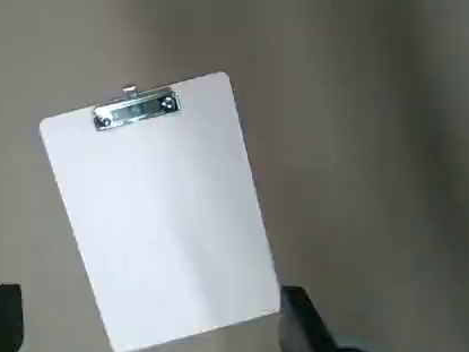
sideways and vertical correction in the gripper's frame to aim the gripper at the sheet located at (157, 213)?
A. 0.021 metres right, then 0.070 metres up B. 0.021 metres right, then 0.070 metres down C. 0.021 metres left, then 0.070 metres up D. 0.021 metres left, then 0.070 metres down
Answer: D
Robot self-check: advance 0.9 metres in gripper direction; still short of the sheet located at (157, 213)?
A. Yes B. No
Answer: B
